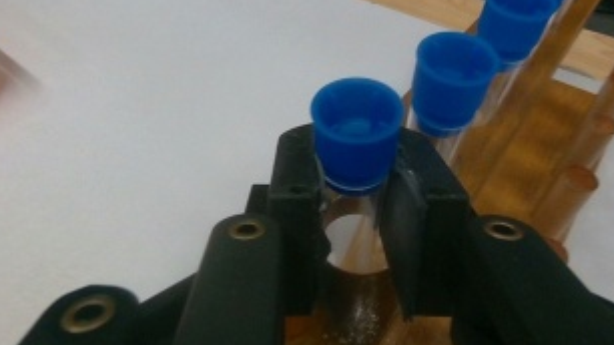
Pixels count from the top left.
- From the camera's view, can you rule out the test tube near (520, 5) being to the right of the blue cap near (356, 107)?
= no
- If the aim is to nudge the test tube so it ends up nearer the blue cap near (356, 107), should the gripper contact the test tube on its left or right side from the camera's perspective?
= right
